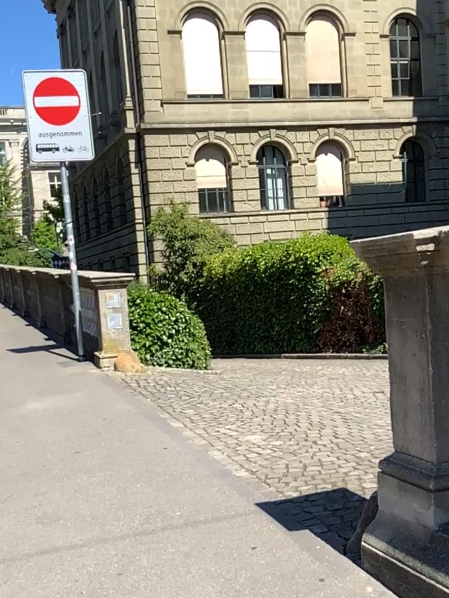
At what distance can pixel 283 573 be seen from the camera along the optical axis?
3472mm

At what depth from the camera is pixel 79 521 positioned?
436cm

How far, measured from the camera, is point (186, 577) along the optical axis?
3537mm

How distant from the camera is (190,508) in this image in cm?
434

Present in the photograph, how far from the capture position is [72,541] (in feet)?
13.5

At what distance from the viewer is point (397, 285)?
11.0ft

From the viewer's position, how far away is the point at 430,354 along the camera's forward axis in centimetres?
322
